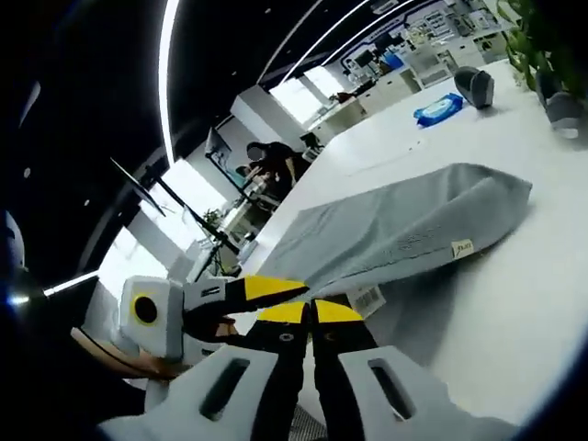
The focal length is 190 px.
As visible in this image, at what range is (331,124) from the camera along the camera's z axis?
302.0cm

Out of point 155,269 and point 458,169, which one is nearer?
point 458,169

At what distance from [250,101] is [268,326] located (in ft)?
15.729

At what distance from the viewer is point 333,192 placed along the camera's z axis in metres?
0.612

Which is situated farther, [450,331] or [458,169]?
[458,169]

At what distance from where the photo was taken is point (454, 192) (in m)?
0.246

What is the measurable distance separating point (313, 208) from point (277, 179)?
180.1cm

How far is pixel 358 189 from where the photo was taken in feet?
1.643

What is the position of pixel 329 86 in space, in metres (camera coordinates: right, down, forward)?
(0.782, -3.998, 5.120)

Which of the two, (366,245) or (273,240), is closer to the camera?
(366,245)

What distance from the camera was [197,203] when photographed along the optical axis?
3880 mm

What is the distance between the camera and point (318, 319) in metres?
0.083

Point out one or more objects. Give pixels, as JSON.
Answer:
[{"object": "white label", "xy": [366, 299]}, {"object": "grey towel", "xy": [395, 230]}, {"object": "white table", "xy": [514, 312]}]

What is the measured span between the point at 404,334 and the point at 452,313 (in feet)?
0.197

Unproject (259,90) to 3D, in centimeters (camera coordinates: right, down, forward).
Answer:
(-112.1, -307.4, 402.9)

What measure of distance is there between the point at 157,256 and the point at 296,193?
4.070m

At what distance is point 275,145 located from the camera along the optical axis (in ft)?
7.373

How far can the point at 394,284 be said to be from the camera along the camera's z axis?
0.230 metres
